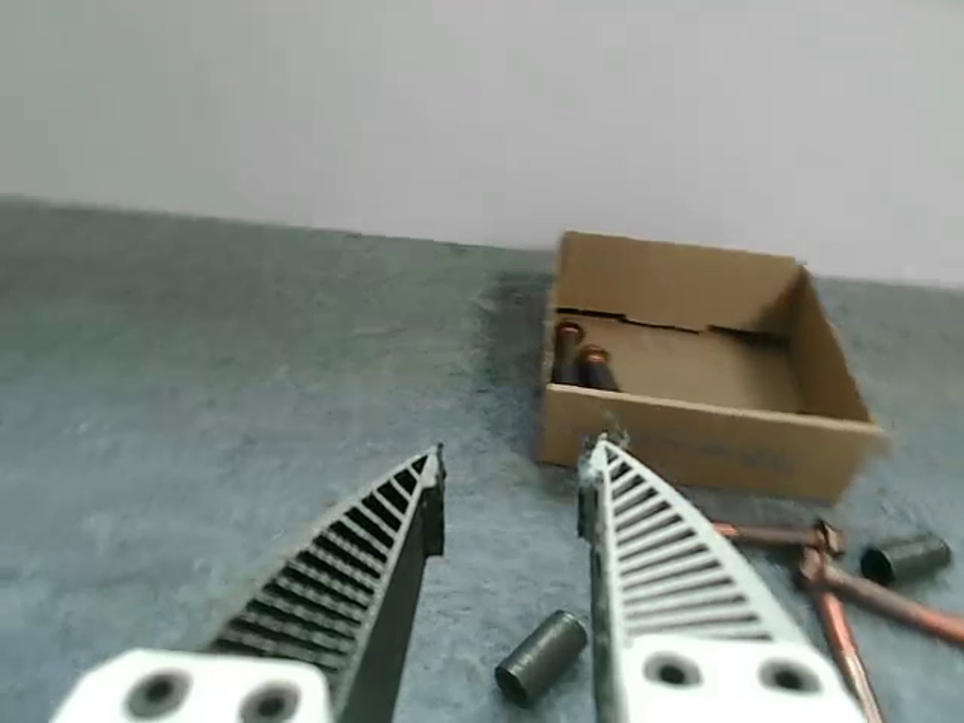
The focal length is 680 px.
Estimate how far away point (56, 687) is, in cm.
24.0
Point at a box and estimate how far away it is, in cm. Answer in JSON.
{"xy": [728, 380], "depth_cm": 40.3}
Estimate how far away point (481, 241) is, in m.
0.509
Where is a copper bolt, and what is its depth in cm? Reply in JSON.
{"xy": [821, 535], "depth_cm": 30.4}
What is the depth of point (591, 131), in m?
0.456
